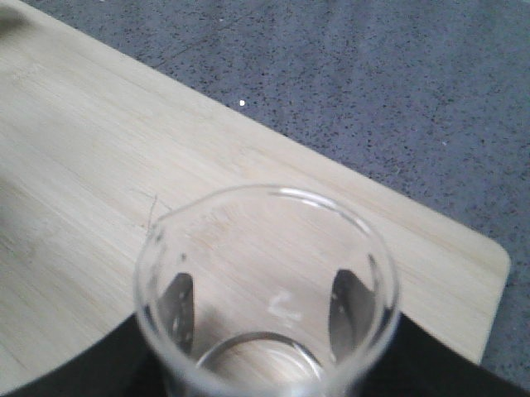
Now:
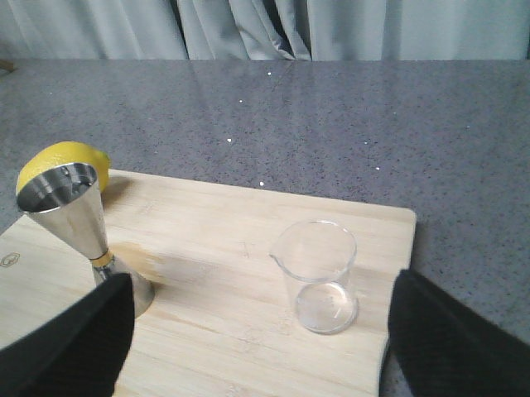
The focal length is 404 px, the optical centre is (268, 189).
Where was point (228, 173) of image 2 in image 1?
[196, 67]
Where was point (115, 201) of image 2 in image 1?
out of view
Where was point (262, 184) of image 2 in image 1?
[242, 103]
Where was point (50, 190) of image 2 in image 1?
out of view
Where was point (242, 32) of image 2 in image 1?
out of view
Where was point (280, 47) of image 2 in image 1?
out of view
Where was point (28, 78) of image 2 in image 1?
out of view
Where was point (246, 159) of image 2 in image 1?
[234, 56]
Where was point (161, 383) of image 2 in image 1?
out of view
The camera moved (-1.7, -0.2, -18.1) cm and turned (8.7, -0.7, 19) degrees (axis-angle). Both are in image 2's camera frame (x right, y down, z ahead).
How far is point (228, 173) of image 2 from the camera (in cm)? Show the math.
Match in image 1: (196, 67)
Lens distortion: small
With the camera's turn undone = (196, 67) rotated by (-8.7, 0.7, -19) degrees = (178, 159)
Disparity in x = 178 − 228 = -50 px
Pixels from centre = 178 − 268 = -90 px
Depth = (focal length × move right − pixels from centre × move ahead) / disparity = (404 × (-1.7) − (-90) × (-18.1)) / (-50) = (-686.8 − 1629) / (-50) = -2315.8 / (-50) = 46.3 cm
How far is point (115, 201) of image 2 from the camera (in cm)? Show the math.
Match in image 1: out of view, so can't triangulate
Estimated depth ≈ 42.4 cm
